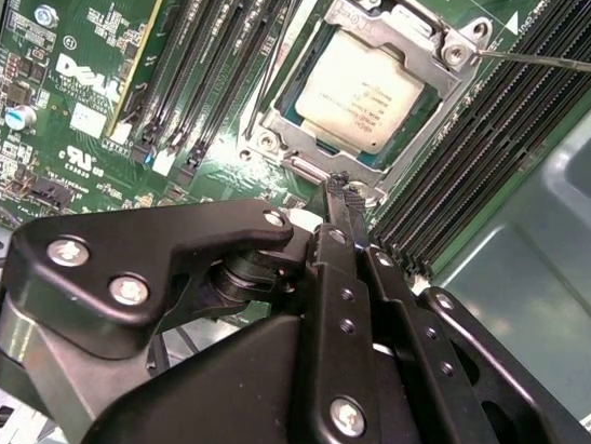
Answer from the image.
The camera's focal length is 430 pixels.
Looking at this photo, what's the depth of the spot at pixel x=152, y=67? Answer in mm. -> 167
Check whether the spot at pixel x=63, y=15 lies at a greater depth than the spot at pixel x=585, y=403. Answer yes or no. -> yes
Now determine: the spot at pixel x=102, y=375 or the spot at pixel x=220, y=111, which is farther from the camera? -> spot at pixel x=220, y=111
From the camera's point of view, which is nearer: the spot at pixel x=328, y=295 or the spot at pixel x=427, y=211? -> spot at pixel x=328, y=295
